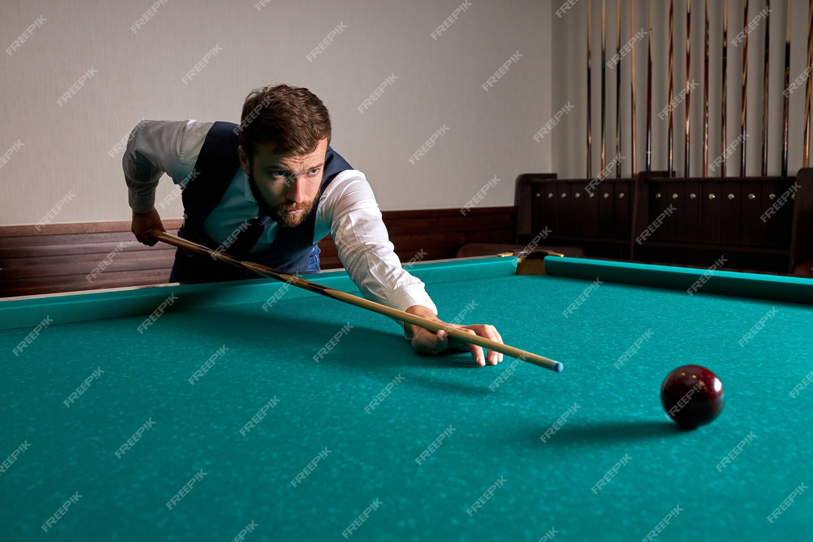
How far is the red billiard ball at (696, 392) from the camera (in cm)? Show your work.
Endpoints: (691, 364), (691, 429)
True span ≈ 8.3 cm
Span in pixels = 429 - 364 = 65 px
Focal length ≈ 650 px
Depth = focal length · true span / span in pixels = 650 · 8.3 / 65 = 83.0 cm
